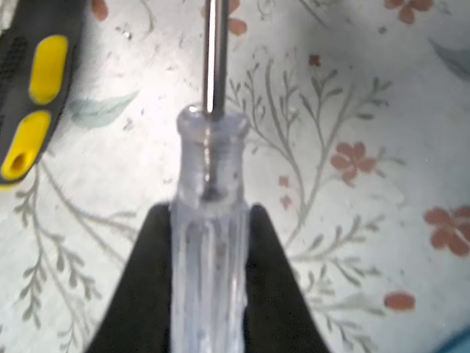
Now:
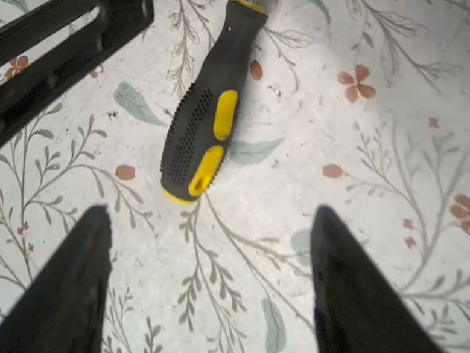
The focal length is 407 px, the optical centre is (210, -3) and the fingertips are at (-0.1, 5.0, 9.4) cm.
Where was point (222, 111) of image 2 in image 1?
[42, 64]
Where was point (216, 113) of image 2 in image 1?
[32, 68]
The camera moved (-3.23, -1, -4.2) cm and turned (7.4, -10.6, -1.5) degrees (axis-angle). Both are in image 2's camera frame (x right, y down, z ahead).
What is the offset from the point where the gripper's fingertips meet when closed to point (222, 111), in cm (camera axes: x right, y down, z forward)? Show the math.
Same point in image 1: (42, 64)
Lens distortion: small
Corrected for the turn = (42, 64) rotated by (-7.4, 10.6, 1.5) degrees = (119, 111)
Disparity in x = 119 - 222 = -103 px
Pixels from centre = 119 - 210 = -91 px
Depth = (focal length * move right - pixels from centre * move ahead) / disparity = (407 * (-3.23) - (-91) * (-4.2)) / (-103) = (-1314.61 - 382.2) / (-103) = -1696.81 / (-103) = 16.5 cm
Right of the camera ≈ 0.5 cm
Down from the camera ≈ 4.3 cm
Offset = (right, down, depth) - fingertips = (0.5, 4.3, 16.5) - (-0.1, 5.0, 9.4) = (0.6, -0.7, 7.1) cm
Would closing now pinch that exact spot? no
